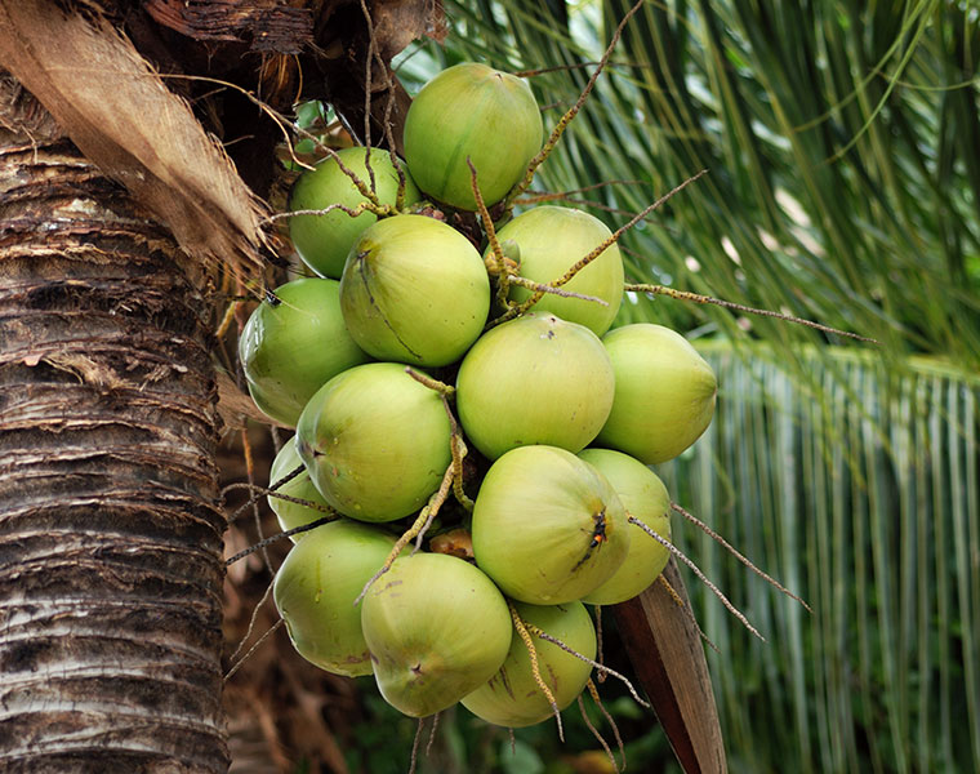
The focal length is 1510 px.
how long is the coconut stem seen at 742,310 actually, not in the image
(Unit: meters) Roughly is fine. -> At its longest, the coconut stem seen at 742,310 measures roughly 0.4 m.
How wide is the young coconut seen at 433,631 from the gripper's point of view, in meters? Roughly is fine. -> The young coconut seen at 433,631 measures 0.2 m across.
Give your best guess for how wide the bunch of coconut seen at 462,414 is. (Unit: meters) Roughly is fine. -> In reality, the bunch of coconut seen at 462,414 is 0.6 m wide.
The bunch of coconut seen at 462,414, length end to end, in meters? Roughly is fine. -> The longest measurement of the bunch of coconut seen at 462,414 is around 0.8 m.
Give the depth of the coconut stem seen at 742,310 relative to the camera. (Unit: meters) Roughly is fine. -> The distance between the camera and the coconut stem seen at 742,310 comes out to 2.1 m.
